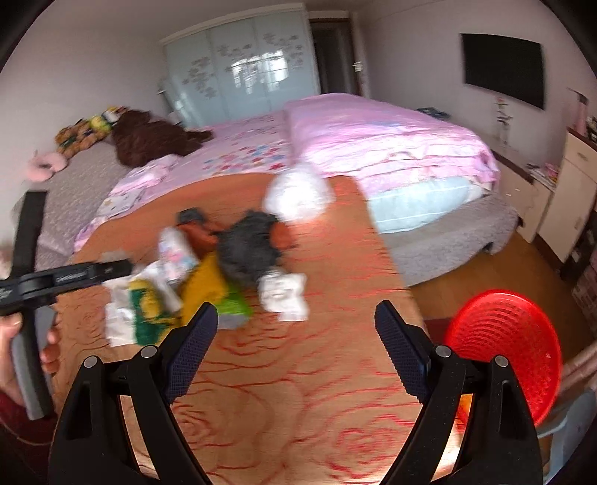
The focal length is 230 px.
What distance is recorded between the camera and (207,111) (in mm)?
2966

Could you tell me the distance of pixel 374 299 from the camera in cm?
20.5

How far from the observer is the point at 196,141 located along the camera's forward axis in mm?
1390

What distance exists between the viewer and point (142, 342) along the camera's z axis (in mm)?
163

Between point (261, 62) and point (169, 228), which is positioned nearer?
point (169, 228)

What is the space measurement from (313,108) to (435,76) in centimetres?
183.3

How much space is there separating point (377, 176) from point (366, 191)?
0.200 feet

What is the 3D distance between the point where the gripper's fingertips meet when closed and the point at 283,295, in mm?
75

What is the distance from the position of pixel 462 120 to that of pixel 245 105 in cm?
297.5

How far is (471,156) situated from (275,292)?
0.93 m

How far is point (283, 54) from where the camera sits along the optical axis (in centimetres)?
254.0

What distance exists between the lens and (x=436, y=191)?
27.34 inches

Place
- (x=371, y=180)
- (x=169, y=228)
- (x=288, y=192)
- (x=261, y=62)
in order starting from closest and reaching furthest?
(x=169, y=228)
(x=288, y=192)
(x=371, y=180)
(x=261, y=62)

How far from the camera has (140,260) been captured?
0.972ft

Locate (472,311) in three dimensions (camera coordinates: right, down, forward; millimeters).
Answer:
(225, 84, 220)

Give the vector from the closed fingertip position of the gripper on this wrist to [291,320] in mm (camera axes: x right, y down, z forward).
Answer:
(-5, 32, 73)

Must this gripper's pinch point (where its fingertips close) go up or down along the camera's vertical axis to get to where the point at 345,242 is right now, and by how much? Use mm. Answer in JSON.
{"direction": "up", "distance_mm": 40}

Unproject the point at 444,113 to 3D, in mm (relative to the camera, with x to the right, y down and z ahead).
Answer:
(1518, -1354, 1692)

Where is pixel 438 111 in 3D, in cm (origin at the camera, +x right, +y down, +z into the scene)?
(147.2, -139.0, 174.7)

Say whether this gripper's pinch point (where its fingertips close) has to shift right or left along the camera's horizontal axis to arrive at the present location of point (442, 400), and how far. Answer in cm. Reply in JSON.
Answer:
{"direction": "right", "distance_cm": 4.1}

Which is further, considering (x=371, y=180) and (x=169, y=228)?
(x=371, y=180)

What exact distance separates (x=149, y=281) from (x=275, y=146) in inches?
39.15

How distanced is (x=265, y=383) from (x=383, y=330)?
11.4cm

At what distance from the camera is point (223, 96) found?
285.8 cm

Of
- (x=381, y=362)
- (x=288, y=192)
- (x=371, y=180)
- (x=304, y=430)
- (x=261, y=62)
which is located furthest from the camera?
(x=261, y=62)

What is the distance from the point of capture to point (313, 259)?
25.6 centimetres
